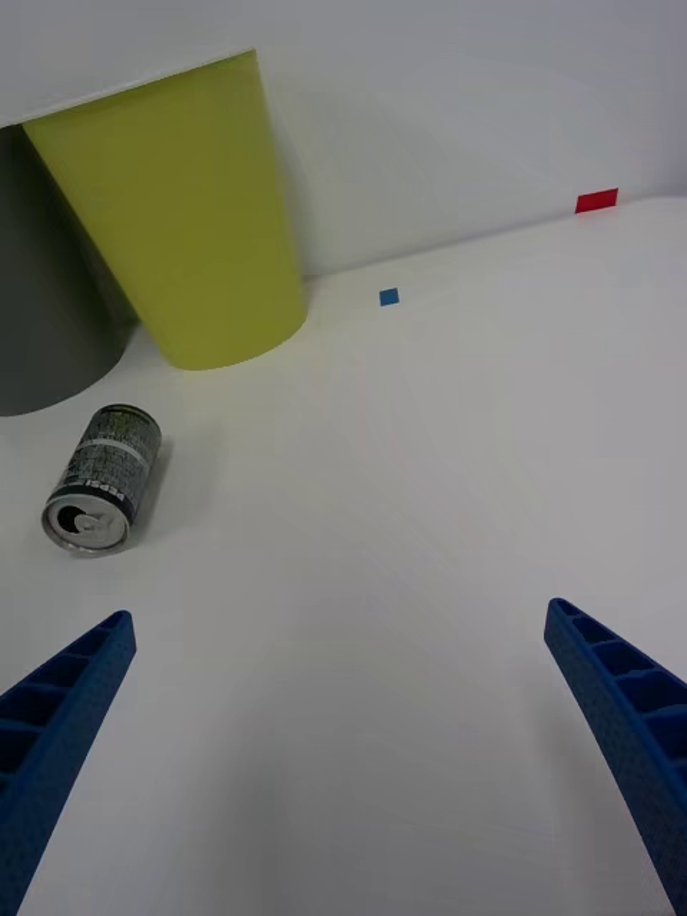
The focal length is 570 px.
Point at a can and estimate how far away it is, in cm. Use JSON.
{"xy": [102, 478], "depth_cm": 34.5}
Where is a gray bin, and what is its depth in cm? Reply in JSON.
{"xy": [43, 301], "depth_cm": 50.9}
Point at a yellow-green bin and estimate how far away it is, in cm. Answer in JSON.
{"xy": [188, 231], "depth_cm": 44.5}
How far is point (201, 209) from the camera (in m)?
0.437
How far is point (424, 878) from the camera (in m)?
0.189
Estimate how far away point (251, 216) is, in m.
0.465
